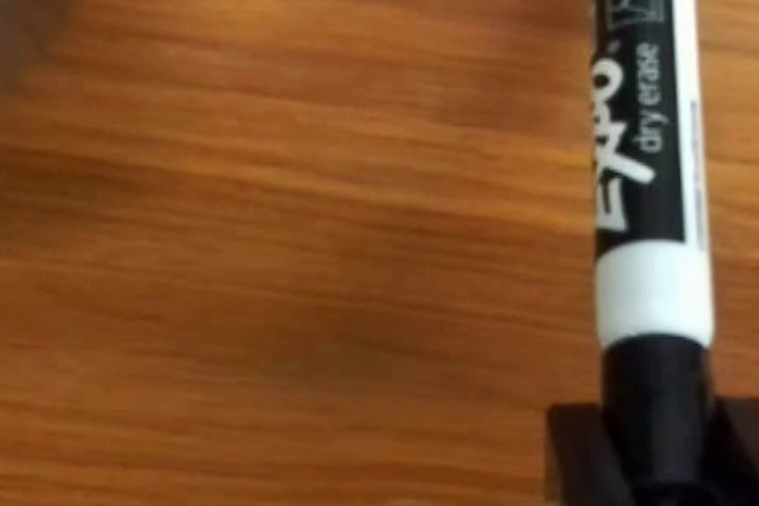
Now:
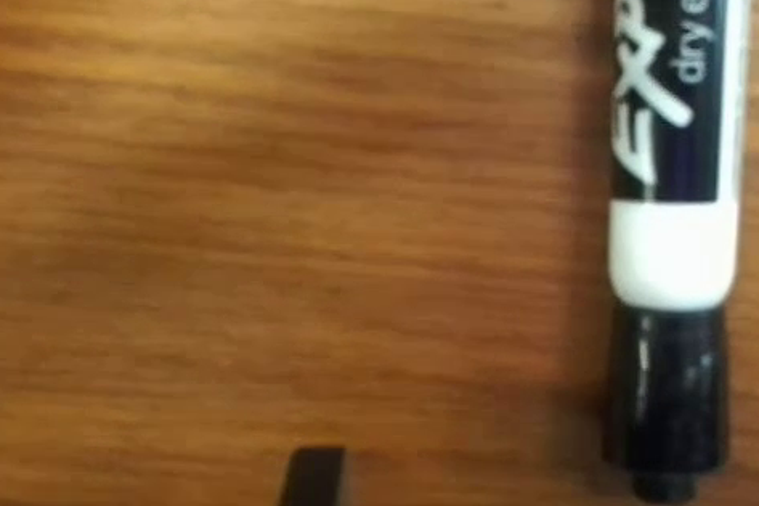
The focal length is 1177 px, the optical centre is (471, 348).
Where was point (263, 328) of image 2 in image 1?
[292, 342]
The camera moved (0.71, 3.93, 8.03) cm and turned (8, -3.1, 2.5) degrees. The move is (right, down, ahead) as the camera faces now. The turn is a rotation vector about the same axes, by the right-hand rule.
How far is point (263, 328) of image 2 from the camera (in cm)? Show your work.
Same point in image 1: (292, 342)
Lens distortion: small
Corrected for the turn = (292, 342) rotated by (-8, 3.1, -2.5) degrees = (359, 513)
Parallax in y = 513 − 328 = 185 px
Pixels from centre = 513 − 348 = 165 px
Depth = (focal length × move down − pixels from centre × move ahead) ÷ parallax = (1177 × 3.93 − 165 × 8.03) ÷ 185 = (4625.61 − 1324.95) ÷ 185 = 3300.66 ÷ 185 = 17.8 cm
